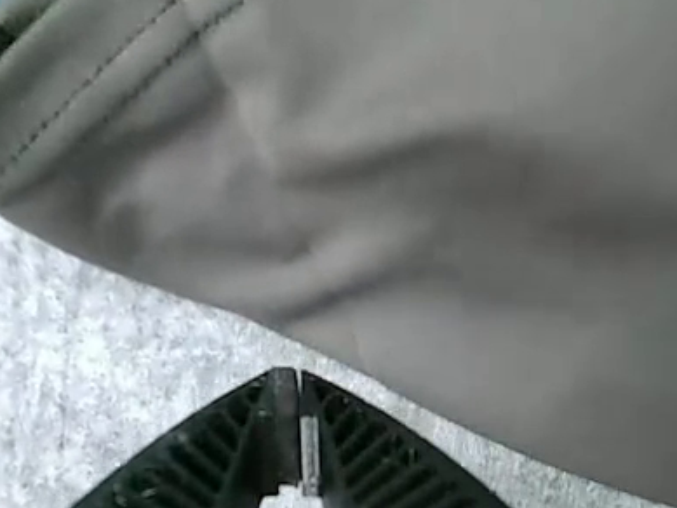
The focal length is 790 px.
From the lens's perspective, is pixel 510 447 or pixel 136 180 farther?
pixel 510 447

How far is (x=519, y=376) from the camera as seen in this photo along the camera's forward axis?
6.88 inches

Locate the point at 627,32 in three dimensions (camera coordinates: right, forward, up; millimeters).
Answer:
(56, 155, 43)

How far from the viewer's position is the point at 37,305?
7.07 inches

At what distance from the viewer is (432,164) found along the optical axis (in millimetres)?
158

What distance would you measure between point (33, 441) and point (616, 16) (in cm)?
15.9

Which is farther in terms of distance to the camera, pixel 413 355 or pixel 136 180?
pixel 413 355

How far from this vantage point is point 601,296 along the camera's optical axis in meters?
0.170

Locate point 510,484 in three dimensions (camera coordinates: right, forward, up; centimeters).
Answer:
(4.1, 19.1, -5.5)

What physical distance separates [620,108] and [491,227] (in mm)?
34

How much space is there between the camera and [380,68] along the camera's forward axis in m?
0.154

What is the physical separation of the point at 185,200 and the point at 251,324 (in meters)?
0.036

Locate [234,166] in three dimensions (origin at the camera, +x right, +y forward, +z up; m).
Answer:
(-0.021, 0.157, 0.017)

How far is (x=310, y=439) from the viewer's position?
121 mm

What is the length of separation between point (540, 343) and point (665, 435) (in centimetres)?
3.6

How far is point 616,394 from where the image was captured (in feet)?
0.573

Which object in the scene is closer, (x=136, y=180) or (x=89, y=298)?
(x=136, y=180)

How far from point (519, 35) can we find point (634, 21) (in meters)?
0.023

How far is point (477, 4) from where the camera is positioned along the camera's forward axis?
0.502 ft

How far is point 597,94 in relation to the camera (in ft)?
0.511

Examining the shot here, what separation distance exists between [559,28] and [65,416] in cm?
13.9
